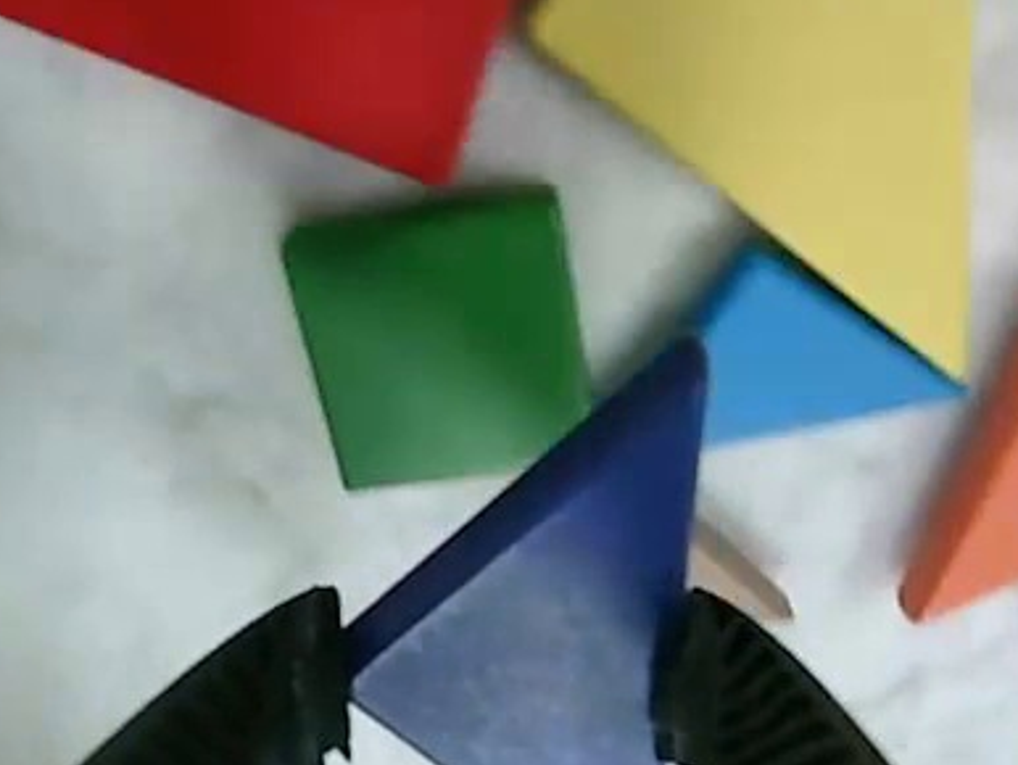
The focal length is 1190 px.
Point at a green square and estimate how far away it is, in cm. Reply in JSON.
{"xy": [439, 307], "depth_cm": 14.6}
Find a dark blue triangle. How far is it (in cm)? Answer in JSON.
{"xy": [507, 658], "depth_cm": 12.4}
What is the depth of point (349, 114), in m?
0.137
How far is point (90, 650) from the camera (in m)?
0.185
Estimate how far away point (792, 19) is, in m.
0.130
